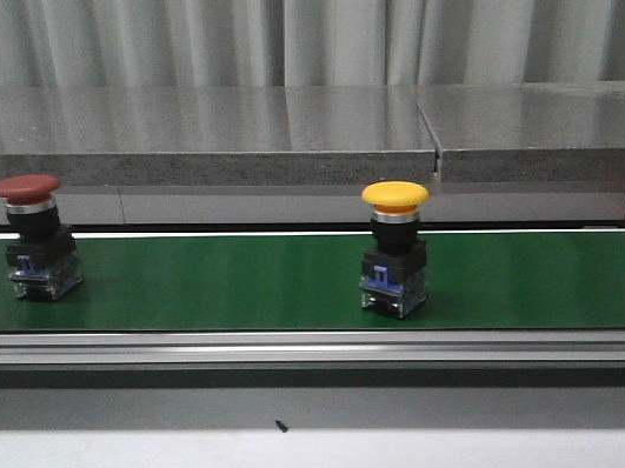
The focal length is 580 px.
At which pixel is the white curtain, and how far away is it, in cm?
(18, 44), 127.1 cm
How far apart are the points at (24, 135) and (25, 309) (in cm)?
113.7
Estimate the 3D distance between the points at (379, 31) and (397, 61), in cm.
7.0
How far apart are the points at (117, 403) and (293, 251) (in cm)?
16.6
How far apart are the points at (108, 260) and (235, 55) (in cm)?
100.9
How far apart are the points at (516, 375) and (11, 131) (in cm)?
132.4
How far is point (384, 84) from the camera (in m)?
1.208
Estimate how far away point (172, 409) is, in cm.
38.1
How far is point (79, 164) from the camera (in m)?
0.660
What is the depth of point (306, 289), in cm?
38.5
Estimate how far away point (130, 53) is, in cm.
124.4
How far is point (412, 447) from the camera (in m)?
0.345
